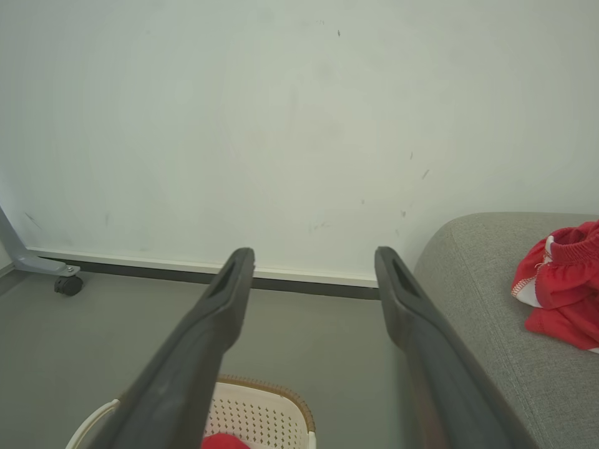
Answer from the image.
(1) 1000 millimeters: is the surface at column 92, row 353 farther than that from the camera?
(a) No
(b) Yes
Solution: a
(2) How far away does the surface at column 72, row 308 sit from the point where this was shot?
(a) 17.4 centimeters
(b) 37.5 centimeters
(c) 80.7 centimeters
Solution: c
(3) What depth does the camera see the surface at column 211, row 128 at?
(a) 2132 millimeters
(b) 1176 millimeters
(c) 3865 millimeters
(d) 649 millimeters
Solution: d
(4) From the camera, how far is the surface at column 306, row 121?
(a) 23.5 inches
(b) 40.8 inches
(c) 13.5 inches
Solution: a
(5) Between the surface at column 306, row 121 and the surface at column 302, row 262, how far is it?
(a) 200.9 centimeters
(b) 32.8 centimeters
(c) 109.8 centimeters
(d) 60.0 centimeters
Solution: b
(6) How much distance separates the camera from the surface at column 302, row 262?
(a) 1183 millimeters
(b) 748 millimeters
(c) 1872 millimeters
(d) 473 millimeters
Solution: b
